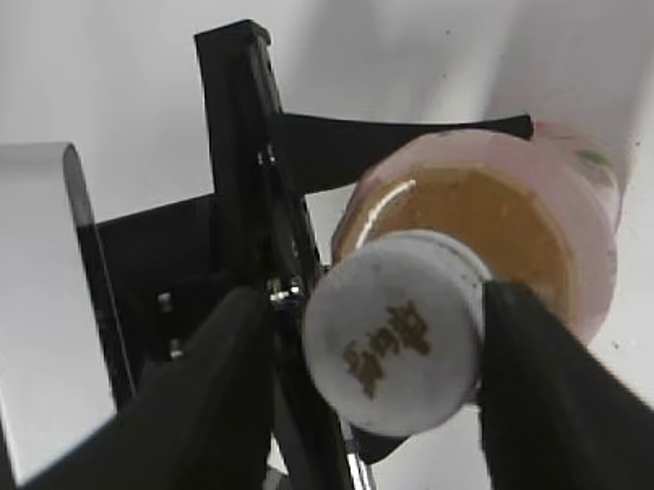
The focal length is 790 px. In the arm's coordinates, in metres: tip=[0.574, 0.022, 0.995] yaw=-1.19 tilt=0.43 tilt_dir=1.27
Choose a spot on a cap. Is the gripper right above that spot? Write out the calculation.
Cap: pixel (393, 331)
Spot straight below the gripper: (377, 343)
Gap right in the image ≈ 0.002 m
Gap up in the image ≈ 0.003 m
Image right, in the arm's axes = (cos(yaw), sin(yaw)) = (cos(-1.19), sin(-1.19)) = (0.372, -0.928)
Image up, in the arm's axes = (-sin(yaw), cos(yaw)) = (0.928, 0.372)
Move = gap right * image right + gap up * image up = 0.002 * (0.372, -0.928) + 0.003 * (0.928, 0.372) = (0.004, -0.001) m
Goal = tip + move = (0.574, 0.022) + (0.004, -0.001) = (0.578, 0.021) m
Distance to move = sqrt(0.004^2 + (-0.001)^2) = 0.004 m
Lined up (within 0.02 m)? 0.004 < 0.02, so yes
